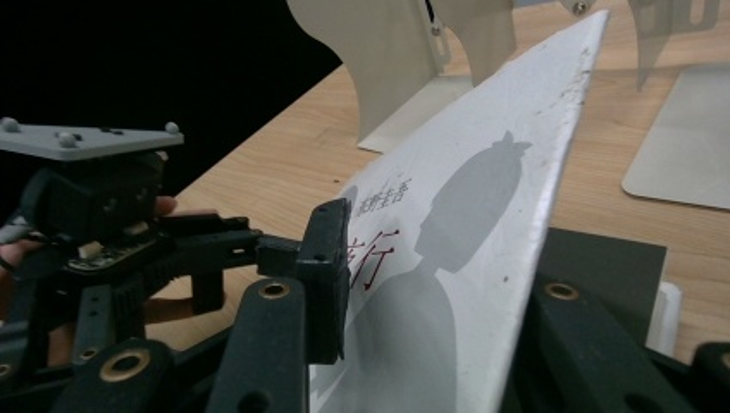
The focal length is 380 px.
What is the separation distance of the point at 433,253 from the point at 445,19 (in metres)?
0.239

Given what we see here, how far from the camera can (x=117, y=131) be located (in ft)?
0.608

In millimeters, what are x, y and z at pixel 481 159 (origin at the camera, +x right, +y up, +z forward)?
(30, 12, 96)

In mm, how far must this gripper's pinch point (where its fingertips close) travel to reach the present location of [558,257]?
110

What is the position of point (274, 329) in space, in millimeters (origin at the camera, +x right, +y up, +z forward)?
(-15, -20, 61)

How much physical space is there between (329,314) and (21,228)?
0.552 ft

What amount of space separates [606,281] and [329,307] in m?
0.138

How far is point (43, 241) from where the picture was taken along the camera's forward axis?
0.559 feet

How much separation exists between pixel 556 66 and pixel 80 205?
0.187m

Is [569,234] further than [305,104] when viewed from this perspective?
No

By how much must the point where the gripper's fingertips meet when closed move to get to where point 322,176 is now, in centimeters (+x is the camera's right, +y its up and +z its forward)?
(-4.9, 3.5, 24.7)

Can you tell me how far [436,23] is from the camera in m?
0.375

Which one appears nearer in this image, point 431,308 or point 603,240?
point 431,308

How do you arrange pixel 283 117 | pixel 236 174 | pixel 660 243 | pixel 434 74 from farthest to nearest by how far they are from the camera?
pixel 283 117, pixel 236 174, pixel 434 74, pixel 660 243

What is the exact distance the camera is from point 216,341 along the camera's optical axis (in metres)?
0.067

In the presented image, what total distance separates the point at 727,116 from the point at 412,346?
0.803ft

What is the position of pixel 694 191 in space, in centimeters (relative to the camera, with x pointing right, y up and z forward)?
(16.2, 0.7, 18.2)

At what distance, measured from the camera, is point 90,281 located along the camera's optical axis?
0.160 m

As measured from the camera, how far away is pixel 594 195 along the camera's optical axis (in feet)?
0.685

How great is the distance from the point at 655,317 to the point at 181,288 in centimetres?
31.5

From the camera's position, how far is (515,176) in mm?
82

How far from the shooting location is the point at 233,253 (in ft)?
0.683

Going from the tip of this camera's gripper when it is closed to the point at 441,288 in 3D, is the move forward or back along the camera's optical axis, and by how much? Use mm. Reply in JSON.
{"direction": "back", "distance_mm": 29}

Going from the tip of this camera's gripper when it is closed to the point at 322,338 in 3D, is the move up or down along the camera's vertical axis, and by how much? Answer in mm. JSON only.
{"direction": "down", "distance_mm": 24}

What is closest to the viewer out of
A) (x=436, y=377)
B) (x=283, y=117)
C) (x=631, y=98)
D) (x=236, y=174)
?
(x=436, y=377)

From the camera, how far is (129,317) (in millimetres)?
161

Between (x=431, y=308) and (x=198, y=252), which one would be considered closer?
(x=431, y=308)
